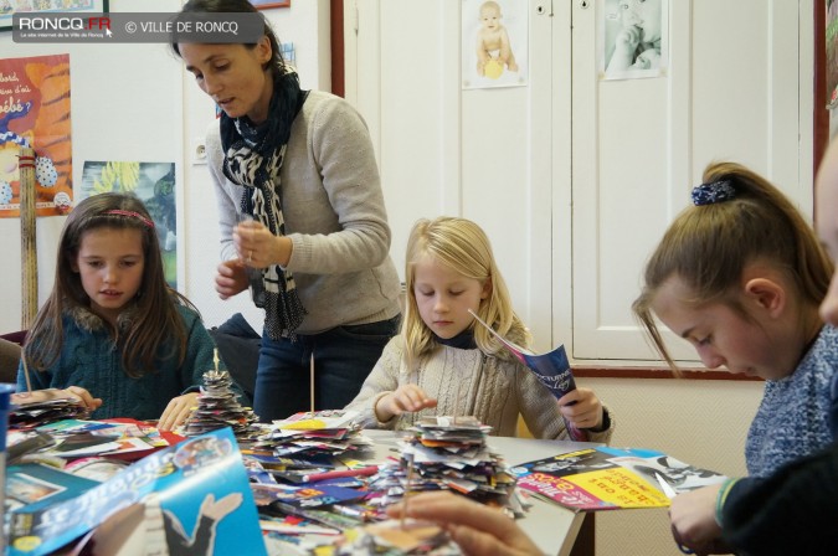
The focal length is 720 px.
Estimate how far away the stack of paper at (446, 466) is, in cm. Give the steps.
Edge pixels: (370, 484), (519, 497)
Actual size ≈ 18.4 cm
Size in pixels = √((519 − 370)² + (497 − 484)²) = 150 px
Depth = focal length × actual size / size in pixels = 720 × 18.4 / 150 = 88.3 cm
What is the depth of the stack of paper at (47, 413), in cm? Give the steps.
Edge pixels: (8, 417), (85, 409)
Actual size ≈ 15.1 cm
Size in pixels = √((85 − 8)² + (417 − 409)²) = 77 px
Depth = focal length × actual size / size in pixels = 720 × 15.1 / 77 = 141.2 cm
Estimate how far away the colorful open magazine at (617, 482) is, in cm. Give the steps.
Edge pixels: (514, 477), (724, 477)
Actual size ≈ 30.2 cm
Size in pixels = 724 − 514 = 210 px
Depth = focal length × actual size / size in pixels = 720 × 30.2 / 210 = 103.5 cm
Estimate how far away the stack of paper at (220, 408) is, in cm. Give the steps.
Edge pixels: (183, 428), (257, 428)
Actual size ≈ 12.9 cm
Size in pixels = 257 − 183 = 74 px
Depth = focal length × actual size / size in pixels = 720 × 12.9 / 74 = 125.5 cm
